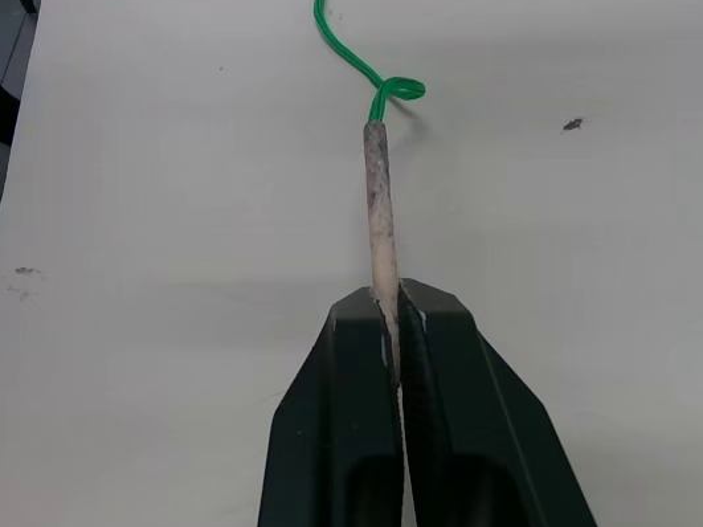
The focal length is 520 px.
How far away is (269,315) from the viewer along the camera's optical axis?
120mm

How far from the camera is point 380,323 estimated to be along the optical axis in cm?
7.5

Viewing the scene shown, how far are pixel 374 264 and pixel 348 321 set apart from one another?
3.6 centimetres

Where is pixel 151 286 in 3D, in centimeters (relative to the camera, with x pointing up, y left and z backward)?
(-0.6, 4.8, -12.4)

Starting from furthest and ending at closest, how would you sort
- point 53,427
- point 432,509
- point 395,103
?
point 395,103
point 53,427
point 432,509

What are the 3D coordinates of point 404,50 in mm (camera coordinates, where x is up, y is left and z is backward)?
(65, -16, -159)

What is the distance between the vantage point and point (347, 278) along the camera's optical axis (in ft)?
0.405

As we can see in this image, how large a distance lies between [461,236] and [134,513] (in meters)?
0.093

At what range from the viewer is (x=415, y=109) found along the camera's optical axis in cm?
14.8

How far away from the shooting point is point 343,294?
0.398ft

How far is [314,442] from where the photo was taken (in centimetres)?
6.3

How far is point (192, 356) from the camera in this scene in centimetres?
11.6

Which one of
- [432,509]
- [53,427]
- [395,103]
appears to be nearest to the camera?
[432,509]

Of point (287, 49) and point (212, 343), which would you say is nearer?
point (212, 343)

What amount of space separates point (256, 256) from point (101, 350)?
4.1 centimetres

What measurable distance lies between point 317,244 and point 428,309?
0.055m

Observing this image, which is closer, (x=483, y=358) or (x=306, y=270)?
(x=483, y=358)

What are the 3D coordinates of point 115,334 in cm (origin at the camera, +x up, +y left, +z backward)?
(-1.6, 5.4, -11.9)

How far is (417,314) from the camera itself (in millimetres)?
79

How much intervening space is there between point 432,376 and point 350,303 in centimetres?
2.3

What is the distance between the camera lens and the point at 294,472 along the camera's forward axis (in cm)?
6.1

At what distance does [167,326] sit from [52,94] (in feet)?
0.278

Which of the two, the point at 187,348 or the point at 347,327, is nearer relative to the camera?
the point at 347,327
